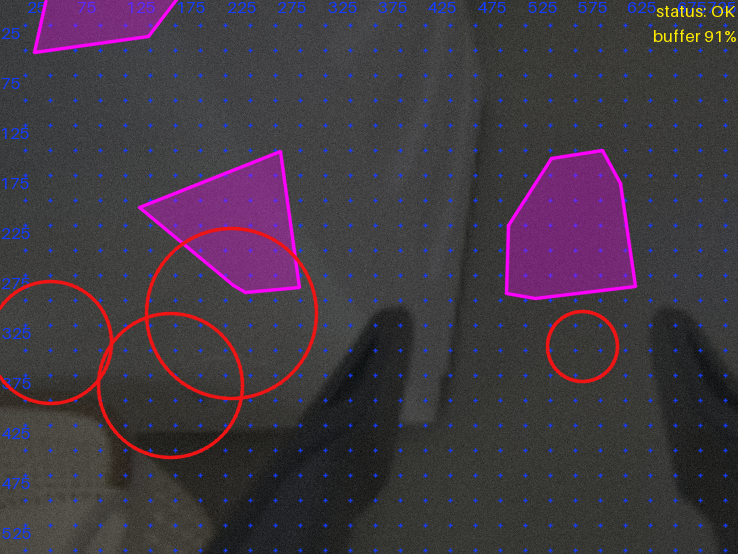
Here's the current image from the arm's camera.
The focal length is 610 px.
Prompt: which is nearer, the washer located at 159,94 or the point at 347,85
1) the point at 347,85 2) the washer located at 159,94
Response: 2

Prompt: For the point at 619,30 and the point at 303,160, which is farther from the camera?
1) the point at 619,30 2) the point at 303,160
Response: 1

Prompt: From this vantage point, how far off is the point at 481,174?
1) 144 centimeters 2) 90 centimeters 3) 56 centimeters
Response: 3

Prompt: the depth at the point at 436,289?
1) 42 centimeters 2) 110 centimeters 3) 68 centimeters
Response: 1

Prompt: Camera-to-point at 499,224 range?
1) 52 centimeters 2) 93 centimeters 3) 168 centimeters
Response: 1

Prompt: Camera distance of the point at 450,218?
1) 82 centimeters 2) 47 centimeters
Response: 2

